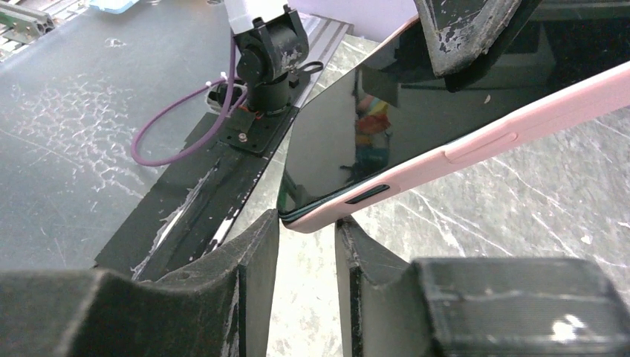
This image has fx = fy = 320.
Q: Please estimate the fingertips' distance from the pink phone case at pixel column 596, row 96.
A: Approximately 11.0 cm.
